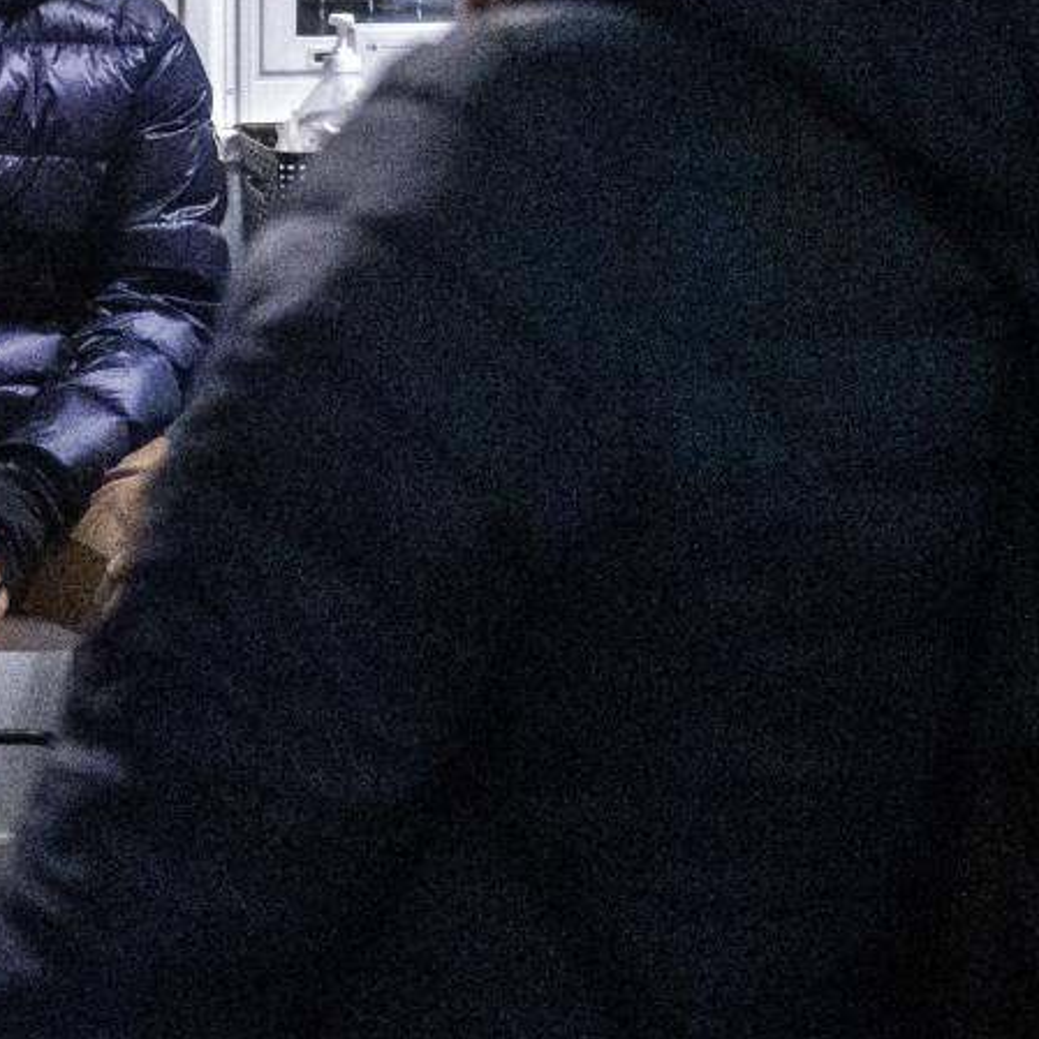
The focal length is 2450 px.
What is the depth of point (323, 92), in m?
3.363
